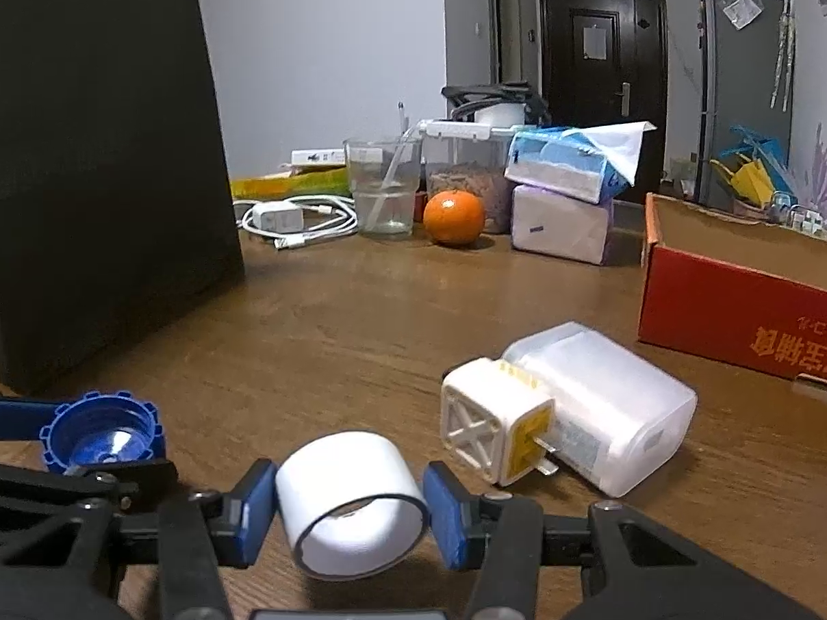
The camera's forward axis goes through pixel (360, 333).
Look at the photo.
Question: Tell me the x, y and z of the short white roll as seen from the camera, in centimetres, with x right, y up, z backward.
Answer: (0.0, -3.3, -11.7)

